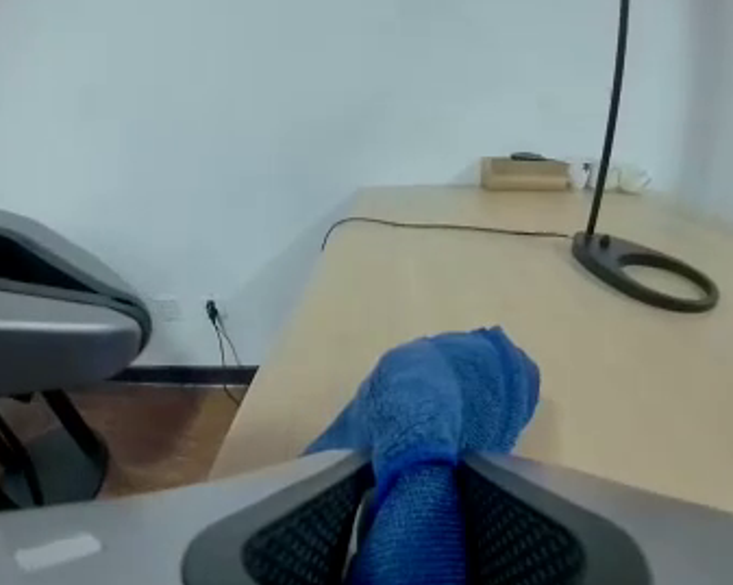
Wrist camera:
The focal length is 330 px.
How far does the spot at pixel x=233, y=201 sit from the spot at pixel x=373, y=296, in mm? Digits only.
877
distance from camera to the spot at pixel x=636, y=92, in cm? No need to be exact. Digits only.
73
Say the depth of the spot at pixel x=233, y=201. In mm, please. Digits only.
1037
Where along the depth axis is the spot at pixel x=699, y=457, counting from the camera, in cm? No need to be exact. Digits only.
12
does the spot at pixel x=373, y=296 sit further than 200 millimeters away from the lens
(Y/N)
Y.
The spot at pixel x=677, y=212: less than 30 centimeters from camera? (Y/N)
N.
